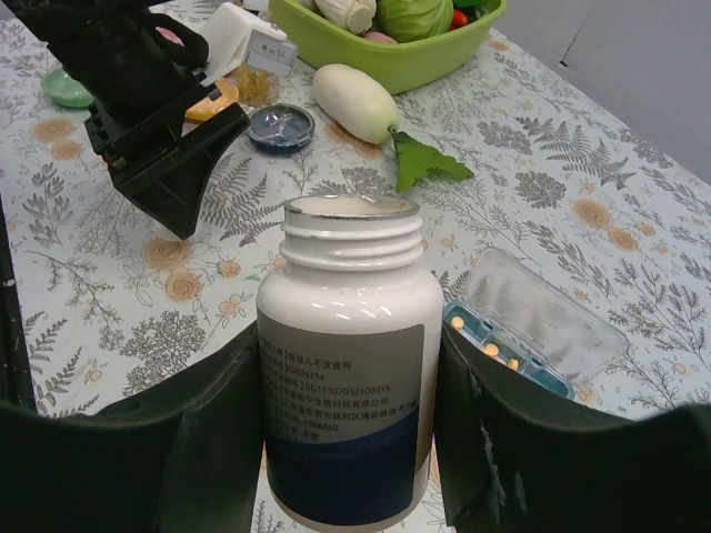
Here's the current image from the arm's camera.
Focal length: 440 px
estimated 3D distance, the spot at column 289, row 191 to the spot at column 261, row 234 (metres): 0.062
farther from camera (the spot at column 419, row 438 vs the spot at column 391, row 91): spot at column 391, row 91
sensor-to-spot at column 261, row 234 distance (metres): 0.397
real distance the spot at column 391, row 91 to the spot at column 419, row 438 (metres): 0.499
the spot at column 499, row 366 or the spot at column 289, row 191 nearer camera: spot at column 499, row 366
deeper of the spot at column 484, row 46 and the spot at column 348, row 133: spot at column 484, row 46
Euclidean distance the spot at column 348, row 133 to the spot at column 499, row 366 (metres): 0.439
